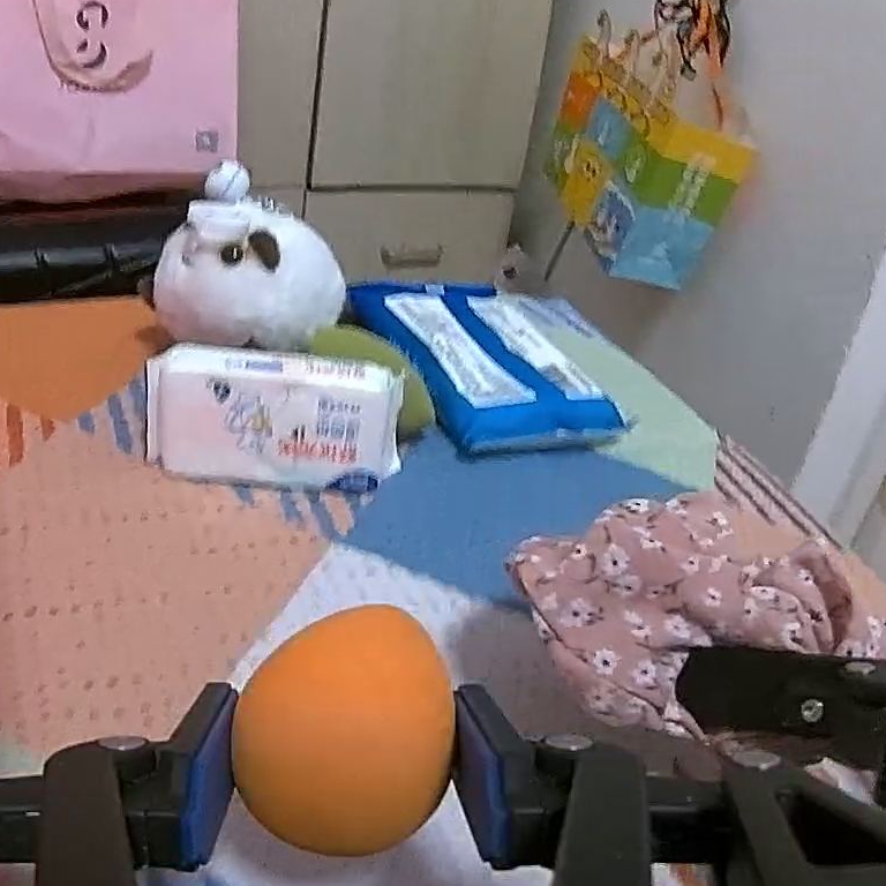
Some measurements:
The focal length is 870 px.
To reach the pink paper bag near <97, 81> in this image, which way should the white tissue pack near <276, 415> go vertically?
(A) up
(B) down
A
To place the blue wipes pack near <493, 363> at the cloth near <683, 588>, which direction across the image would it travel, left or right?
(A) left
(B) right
B
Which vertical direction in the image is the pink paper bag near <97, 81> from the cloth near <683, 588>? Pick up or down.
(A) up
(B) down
A
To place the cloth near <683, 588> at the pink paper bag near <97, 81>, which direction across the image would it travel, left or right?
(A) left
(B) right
A
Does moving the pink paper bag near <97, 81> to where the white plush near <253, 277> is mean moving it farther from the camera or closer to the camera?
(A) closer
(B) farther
A
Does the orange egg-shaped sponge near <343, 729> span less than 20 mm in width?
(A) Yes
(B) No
B
